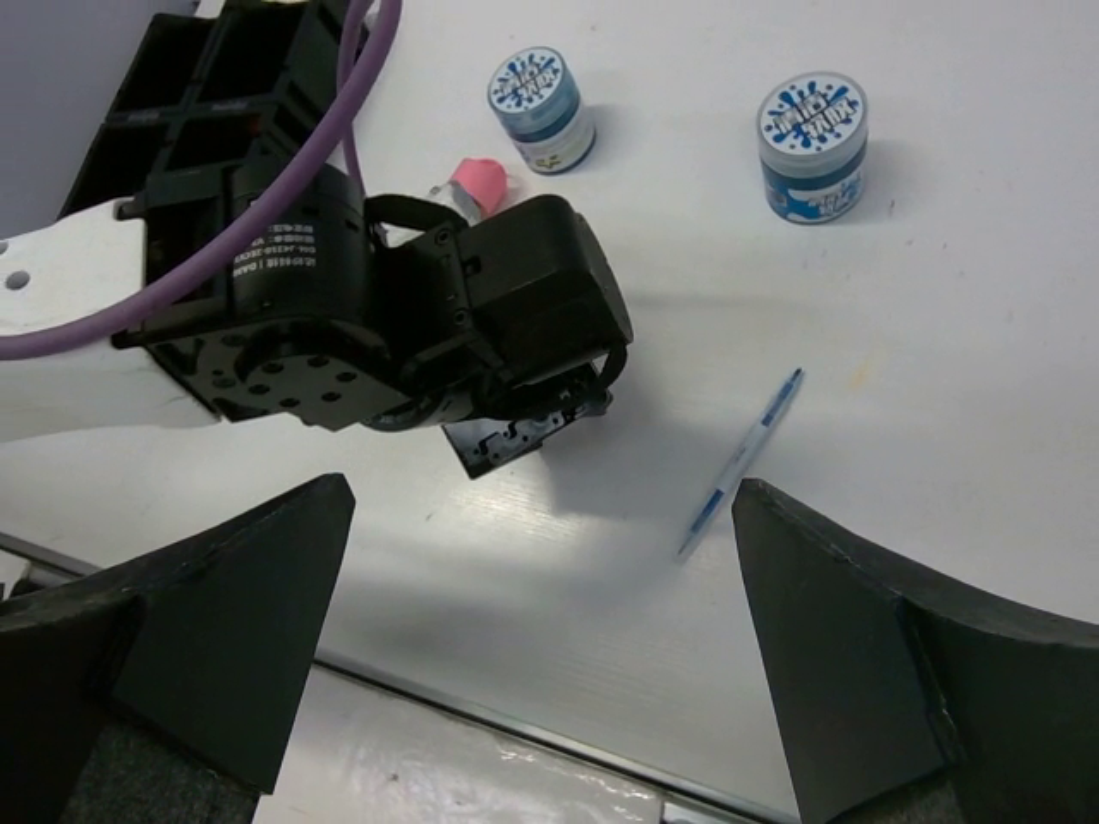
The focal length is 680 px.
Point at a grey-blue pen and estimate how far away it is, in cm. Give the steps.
Position in the image: (758, 436)
Edge pixels: (679, 559), (799, 369)
Span in pixels = √((799 − 679)² + (559 − 369)²) = 225 px
Real span ≈ 14.0 cm
Distance from the camera = focal length × real span ÷ span in pixels = 680 × 14.0 ÷ 225 = 42.3 cm
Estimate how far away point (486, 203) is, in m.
0.531
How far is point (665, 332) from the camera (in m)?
0.464
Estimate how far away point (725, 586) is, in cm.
39.8
